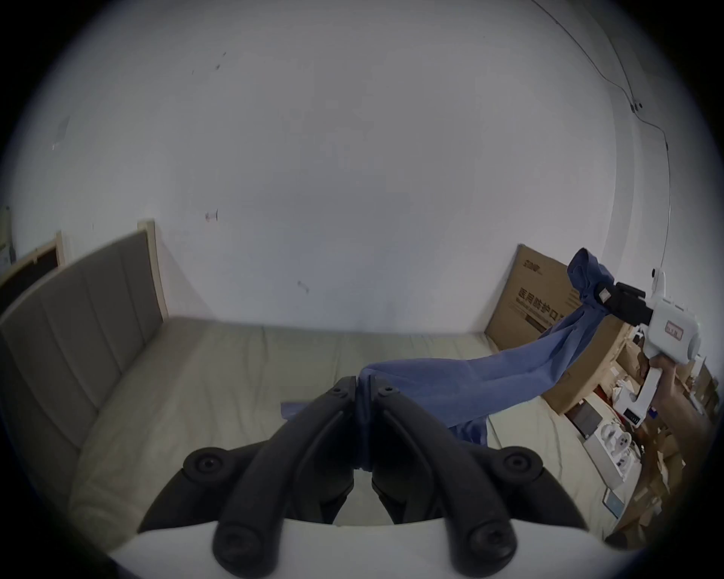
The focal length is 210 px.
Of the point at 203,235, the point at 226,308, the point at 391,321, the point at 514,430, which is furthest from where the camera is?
the point at 391,321

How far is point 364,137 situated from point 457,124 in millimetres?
351

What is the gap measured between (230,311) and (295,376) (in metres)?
0.375

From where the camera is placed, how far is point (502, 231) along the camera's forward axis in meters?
0.780

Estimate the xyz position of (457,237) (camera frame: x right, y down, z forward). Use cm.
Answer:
(36.8, -20.5, 75.5)

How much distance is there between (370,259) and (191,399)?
69.0 cm

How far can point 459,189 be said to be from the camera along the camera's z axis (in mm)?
672

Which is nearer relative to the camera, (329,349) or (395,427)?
(395,427)

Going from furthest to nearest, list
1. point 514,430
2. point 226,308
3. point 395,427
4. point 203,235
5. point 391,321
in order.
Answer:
point 391,321 → point 226,308 → point 203,235 → point 514,430 → point 395,427

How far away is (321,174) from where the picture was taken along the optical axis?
578 millimetres

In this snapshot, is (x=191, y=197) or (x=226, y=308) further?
(x=226, y=308)

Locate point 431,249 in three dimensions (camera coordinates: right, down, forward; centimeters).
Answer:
(25.5, -15.1, 75.7)

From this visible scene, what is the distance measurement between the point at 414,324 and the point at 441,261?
28.9 cm

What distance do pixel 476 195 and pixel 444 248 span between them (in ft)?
0.831

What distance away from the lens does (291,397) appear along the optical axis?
1.610ft

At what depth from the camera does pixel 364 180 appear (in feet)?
1.997

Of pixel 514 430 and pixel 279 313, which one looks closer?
pixel 514 430

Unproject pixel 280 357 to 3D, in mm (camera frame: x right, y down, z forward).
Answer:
(-253, 207, 613)

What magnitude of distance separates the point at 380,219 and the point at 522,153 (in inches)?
28.96

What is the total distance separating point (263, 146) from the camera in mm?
501

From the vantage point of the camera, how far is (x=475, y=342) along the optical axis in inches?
35.40

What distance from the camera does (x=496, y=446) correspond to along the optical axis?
40.4 cm

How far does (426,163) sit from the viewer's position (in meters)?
0.615
